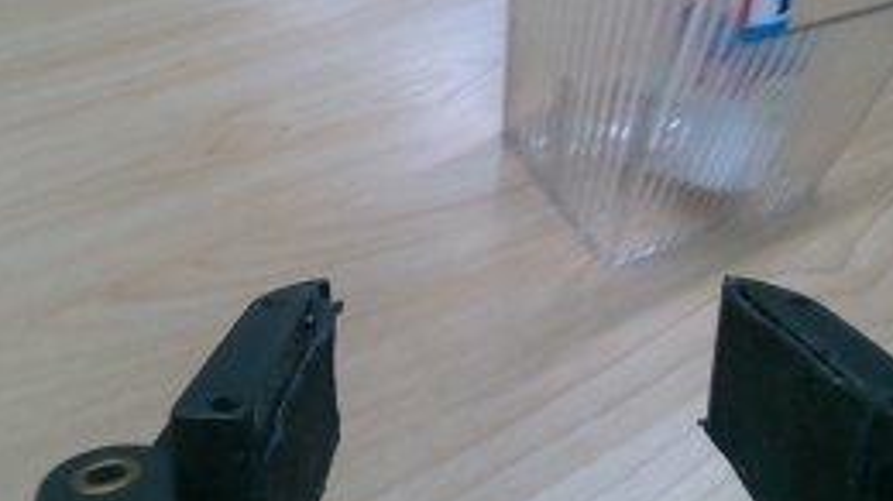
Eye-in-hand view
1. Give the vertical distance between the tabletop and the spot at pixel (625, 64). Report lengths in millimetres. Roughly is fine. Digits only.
70
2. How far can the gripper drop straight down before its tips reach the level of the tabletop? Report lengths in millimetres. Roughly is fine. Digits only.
98
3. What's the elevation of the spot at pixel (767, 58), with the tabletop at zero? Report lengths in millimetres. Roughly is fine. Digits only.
73
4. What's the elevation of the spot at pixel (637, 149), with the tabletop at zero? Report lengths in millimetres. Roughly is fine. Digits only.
49
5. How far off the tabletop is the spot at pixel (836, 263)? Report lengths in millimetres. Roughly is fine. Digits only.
0
